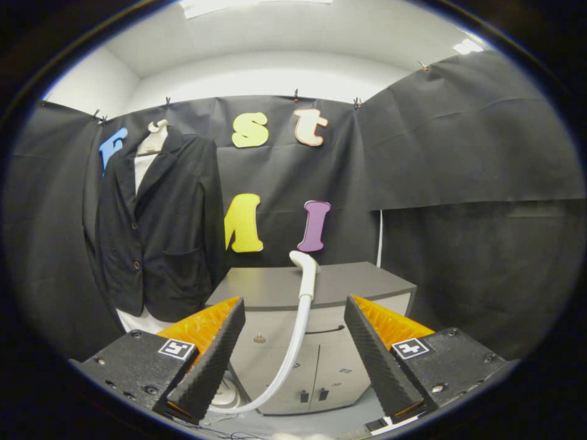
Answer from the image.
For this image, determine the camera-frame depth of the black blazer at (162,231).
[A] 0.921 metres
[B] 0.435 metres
B
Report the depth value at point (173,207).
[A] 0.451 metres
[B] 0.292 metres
A
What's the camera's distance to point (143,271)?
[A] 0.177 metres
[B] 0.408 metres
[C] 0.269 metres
B
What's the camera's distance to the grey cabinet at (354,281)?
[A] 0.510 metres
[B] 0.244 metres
A
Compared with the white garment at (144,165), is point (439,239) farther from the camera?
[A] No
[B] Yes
B
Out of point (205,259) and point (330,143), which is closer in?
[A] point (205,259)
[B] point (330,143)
A
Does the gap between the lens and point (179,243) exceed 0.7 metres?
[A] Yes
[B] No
B
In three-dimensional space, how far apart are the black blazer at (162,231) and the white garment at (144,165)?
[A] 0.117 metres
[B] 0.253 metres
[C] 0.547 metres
B
